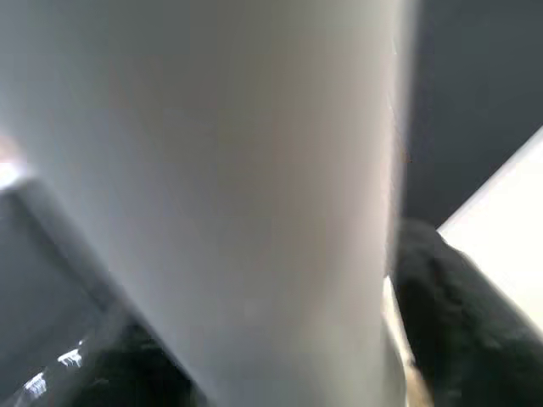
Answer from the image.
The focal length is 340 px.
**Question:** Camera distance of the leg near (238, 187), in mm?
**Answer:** 47 millimeters or so.

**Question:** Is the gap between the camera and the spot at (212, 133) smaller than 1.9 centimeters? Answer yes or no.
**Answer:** No

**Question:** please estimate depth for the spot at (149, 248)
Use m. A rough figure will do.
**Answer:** 0.05 meters from the camera.

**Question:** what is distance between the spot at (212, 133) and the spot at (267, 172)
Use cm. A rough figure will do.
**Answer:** Best guess: 1 centimeter.

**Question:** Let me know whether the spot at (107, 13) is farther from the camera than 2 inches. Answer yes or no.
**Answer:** No

